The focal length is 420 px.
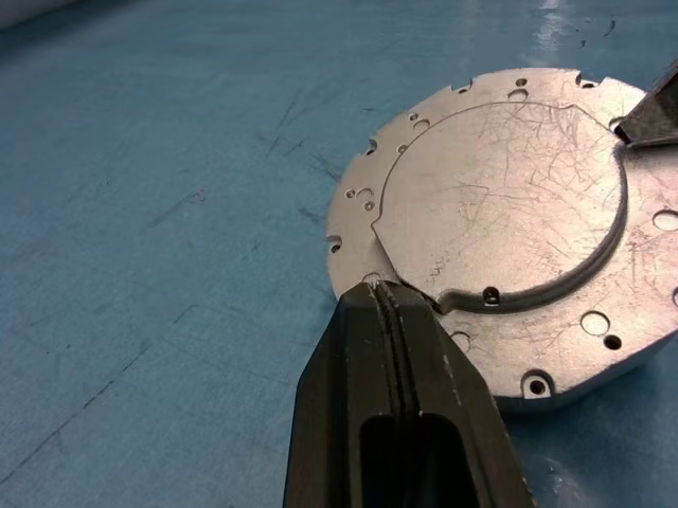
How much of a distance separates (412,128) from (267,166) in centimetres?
9.5

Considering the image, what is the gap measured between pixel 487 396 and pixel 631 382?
7.6 cm

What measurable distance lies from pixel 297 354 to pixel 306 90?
0.186 meters

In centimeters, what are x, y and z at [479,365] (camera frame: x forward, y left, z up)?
(9.0, -3.0, -2.4)

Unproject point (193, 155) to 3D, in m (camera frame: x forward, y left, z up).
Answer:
(0.224, 0.078, 0.055)

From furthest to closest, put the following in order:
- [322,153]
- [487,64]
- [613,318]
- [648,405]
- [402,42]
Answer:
1. [402,42]
2. [487,64]
3. [322,153]
4. [648,405]
5. [613,318]

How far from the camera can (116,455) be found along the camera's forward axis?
117 millimetres

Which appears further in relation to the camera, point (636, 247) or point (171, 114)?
point (171, 114)

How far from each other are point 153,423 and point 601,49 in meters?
0.312

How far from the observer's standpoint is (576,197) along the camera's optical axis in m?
0.099

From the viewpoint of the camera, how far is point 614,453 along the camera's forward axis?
0.336 feet

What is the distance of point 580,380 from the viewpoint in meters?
0.083

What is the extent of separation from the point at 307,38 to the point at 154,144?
0.528 feet

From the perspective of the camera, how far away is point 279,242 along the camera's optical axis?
0.555 ft

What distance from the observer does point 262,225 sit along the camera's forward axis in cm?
17.8

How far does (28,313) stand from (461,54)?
0.280 m

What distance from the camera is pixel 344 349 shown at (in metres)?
0.071

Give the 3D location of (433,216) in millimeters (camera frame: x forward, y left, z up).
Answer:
(110, -25, 11)

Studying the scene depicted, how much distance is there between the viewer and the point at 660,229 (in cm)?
9.3

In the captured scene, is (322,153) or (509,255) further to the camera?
(322,153)

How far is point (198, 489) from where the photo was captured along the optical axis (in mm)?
108

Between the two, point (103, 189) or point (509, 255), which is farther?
point (103, 189)

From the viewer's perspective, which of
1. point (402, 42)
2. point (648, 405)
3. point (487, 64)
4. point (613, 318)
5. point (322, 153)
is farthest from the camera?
point (402, 42)
